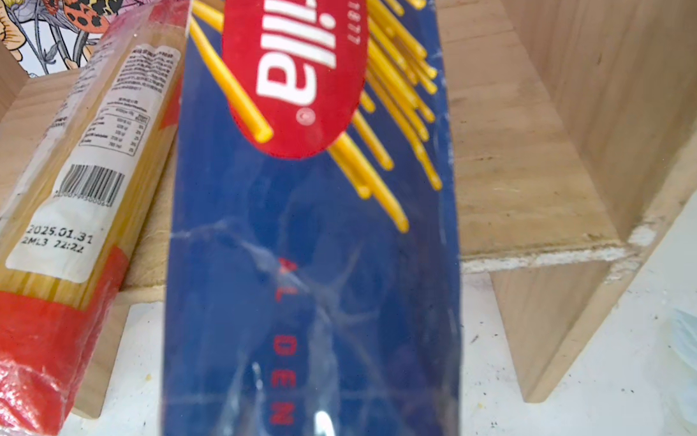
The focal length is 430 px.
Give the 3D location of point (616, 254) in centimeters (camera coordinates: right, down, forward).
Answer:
(10.9, 1.3, 19.0)

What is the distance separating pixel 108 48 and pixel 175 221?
268 millimetres

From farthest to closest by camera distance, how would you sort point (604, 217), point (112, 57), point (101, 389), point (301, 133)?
point (101, 389) > point (112, 57) > point (604, 217) > point (301, 133)

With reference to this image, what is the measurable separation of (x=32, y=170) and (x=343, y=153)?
212 mm

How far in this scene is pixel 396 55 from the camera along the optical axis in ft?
0.30

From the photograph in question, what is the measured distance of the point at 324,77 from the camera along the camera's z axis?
0.08m

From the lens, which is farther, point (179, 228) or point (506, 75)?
point (506, 75)

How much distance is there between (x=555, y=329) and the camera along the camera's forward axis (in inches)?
10.62

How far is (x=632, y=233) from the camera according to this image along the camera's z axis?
0.584 feet

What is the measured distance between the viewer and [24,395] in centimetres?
15.1

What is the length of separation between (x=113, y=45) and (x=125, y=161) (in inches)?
4.44

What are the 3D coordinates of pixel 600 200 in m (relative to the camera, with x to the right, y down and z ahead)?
(0.106, -0.007, 0.195)

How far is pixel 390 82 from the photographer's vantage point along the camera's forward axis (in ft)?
0.28

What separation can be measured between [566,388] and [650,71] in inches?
10.83

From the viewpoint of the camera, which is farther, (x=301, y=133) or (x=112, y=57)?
(x=112, y=57)

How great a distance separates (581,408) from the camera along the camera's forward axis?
35.1 cm

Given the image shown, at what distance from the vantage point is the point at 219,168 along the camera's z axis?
0.07m
